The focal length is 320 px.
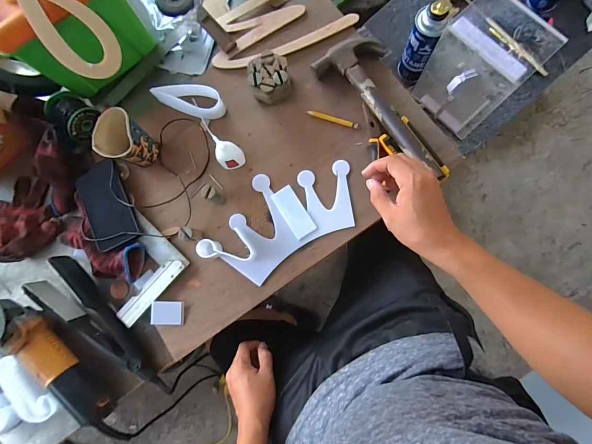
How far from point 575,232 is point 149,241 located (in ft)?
4.827

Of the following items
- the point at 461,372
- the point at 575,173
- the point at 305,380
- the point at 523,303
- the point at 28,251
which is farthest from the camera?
the point at 575,173

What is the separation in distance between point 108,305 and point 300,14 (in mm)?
638

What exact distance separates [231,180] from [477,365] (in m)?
0.475

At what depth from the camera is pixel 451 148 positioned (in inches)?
21.19

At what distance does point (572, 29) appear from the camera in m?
0.748

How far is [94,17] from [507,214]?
1359 millimetres

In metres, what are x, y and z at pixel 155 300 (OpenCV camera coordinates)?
(-0.240, 0.134, 0.551)

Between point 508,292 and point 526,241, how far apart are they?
3.559 ft

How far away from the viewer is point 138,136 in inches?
21.16

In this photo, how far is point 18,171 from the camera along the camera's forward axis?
0.653m

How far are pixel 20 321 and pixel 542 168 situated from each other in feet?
5.374

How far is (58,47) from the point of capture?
46.5cm

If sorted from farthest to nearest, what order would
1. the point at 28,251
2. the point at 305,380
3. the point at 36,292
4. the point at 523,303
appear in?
the point at 28,251 > the point at 36,292 > the point at 305,380 > the point at 523,303

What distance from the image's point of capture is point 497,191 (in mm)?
1257

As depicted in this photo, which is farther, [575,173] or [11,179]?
[575,173]

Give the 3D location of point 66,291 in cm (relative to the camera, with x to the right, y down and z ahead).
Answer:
(-42.4, 12.9, 59.5)

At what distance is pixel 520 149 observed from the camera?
127.6cm

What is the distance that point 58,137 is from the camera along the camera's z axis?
23.49 inches

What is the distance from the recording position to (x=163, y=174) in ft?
1.966

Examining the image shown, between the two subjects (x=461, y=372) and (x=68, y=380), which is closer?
(x=461, y=372)

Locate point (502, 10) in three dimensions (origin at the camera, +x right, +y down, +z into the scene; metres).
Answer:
(0.345, -0.355, 0.538)

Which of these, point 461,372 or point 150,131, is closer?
point 461,372
